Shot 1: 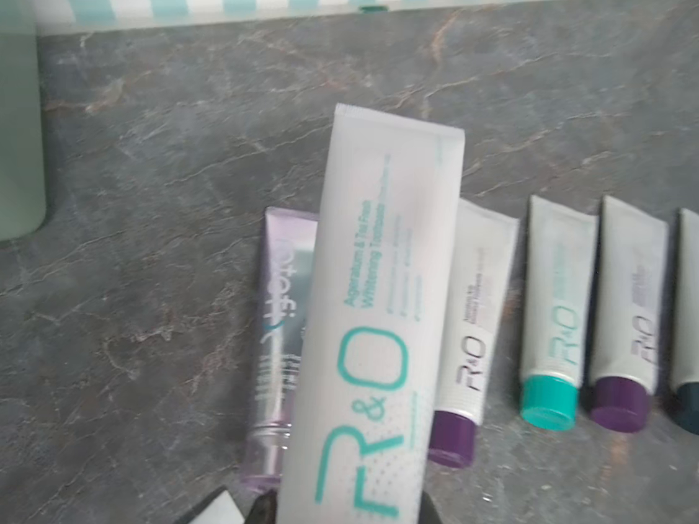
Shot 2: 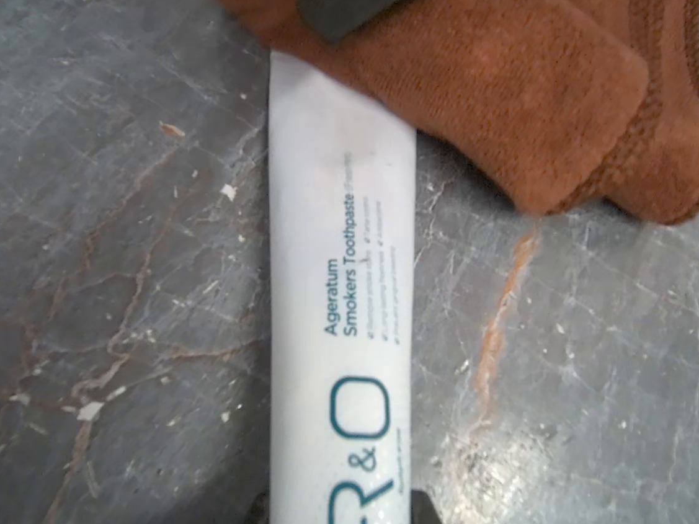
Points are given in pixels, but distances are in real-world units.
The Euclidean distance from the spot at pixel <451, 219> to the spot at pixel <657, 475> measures 9.0 centimeters.
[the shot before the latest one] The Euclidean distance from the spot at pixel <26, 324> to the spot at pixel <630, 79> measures 51.2 centimeters.
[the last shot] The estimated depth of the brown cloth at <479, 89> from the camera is 11.4 centimeters.
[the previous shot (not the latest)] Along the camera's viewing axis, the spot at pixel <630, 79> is 40.9 centimeters out.
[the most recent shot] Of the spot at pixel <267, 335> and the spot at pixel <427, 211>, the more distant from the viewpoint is the spot at pixel <427, 211>.
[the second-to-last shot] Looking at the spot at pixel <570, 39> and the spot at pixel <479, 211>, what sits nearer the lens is the spot at pixel <479, 211>.
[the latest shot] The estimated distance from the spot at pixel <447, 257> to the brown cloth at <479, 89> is 4.4 centimeters.
